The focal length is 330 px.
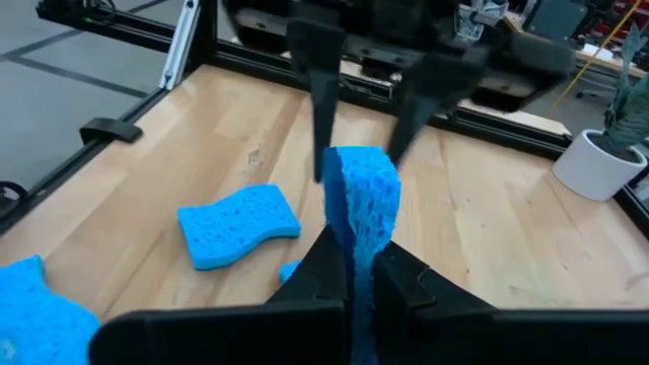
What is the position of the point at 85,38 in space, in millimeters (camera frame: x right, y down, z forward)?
(-1652, -998, 2229)

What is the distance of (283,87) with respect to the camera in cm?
56.8

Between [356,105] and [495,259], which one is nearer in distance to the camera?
[495,259]

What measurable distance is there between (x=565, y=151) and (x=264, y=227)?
52.3 cm

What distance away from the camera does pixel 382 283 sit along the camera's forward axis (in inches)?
3.01

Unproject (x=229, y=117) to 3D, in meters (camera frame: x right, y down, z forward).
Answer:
(-0.137, -0.094, 0.464)

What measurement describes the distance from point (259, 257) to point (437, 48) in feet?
0.752

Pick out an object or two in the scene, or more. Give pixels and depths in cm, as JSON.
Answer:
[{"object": "bright blue sponge", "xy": [361, 193], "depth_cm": 8.6}]

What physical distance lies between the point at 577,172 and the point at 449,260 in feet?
1.048

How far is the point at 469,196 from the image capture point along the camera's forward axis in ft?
1.485

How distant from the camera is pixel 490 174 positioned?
0.505m

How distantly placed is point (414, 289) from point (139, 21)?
27.24 inches

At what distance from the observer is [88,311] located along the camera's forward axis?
22.5cm

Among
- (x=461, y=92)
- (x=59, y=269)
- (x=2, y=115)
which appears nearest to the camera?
(x=461, y=92)

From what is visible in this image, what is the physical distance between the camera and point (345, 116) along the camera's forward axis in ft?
1.772

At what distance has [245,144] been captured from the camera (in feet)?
1.404

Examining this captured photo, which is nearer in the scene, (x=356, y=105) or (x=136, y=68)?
(x=356, y=105)

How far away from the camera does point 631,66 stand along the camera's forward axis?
0.463 meters
